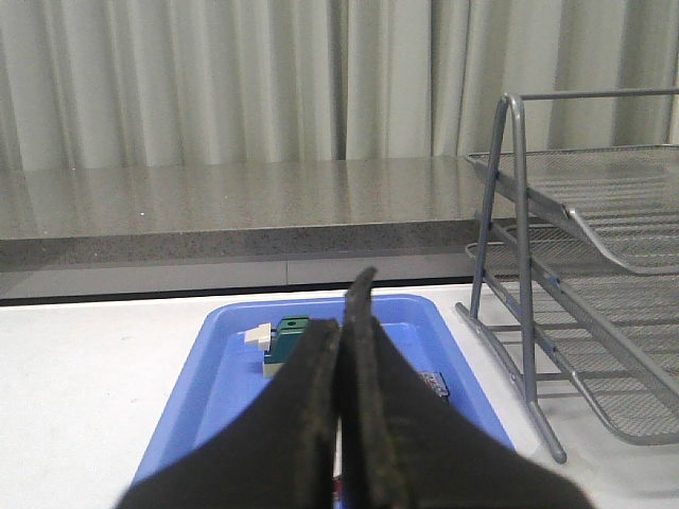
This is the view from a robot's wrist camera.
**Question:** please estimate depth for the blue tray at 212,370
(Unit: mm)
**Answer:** 529 mm

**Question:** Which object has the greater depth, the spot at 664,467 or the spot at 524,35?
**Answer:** the spot at 524,35

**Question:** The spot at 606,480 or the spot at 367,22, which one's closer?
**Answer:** the spot at 606,480

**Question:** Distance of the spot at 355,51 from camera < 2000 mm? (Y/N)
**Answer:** Y

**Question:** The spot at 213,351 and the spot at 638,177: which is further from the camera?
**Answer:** the spot at 638,177

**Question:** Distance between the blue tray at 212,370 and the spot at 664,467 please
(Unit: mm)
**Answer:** 399 mm

